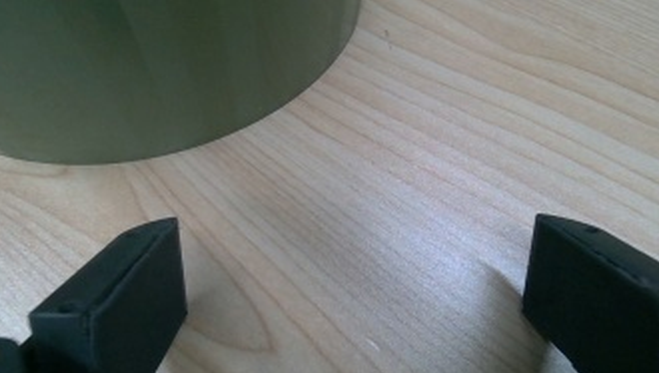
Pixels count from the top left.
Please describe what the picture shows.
The picture shows two gripper fingers above a wood-grained surface, with part of a large rounded object at the upper left.

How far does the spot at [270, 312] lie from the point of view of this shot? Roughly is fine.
0.10 m

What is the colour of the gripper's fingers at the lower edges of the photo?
Black

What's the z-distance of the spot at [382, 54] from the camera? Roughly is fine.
0.15 m

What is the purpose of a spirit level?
A spirit level is used to check whether a surface is horizontal or vertical.

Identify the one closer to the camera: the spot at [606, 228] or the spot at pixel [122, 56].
the spot at pixel [122, 56]

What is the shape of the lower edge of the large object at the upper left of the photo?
Its lower edge is curved.

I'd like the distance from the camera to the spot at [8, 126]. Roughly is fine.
0.10 m

